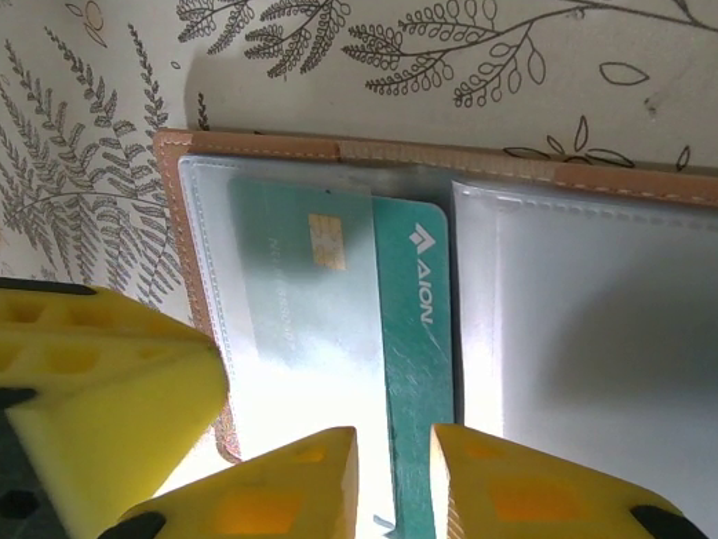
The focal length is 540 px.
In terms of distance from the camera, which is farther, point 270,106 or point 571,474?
point 270,106

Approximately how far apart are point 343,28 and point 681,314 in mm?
74

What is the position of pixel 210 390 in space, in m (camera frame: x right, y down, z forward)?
(-0.031, 0.026, 0.117)

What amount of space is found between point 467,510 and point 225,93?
10.0cm

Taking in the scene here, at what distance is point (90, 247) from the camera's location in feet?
0.640

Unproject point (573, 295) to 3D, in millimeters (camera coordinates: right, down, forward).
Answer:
(35, 4, 85)

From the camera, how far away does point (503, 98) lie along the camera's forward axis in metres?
0.084

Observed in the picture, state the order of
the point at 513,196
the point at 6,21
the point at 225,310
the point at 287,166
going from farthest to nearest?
1. the point at 6,21
2. the point at 225,310
3. the point at 287,166
4. the point at 513,196

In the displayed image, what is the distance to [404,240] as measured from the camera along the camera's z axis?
0.315ft

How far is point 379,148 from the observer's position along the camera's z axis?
10.0 cm

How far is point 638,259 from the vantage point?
78mm

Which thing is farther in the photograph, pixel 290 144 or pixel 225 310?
pixel 225 310

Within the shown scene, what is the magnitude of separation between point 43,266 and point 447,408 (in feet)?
0.637

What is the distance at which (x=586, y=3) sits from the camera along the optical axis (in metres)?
0.071

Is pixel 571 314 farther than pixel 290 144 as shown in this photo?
No

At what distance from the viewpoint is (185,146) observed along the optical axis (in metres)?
0.137

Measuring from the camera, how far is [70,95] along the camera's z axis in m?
0.165

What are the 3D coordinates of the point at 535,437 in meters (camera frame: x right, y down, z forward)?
(0.033, 0.031, 0.099)

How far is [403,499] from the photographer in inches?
4.92

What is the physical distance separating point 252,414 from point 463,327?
0.083 m

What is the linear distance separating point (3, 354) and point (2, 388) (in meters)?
0.014

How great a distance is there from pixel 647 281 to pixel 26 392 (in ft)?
0.328

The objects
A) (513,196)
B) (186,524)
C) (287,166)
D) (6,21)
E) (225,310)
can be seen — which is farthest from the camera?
(6,21)
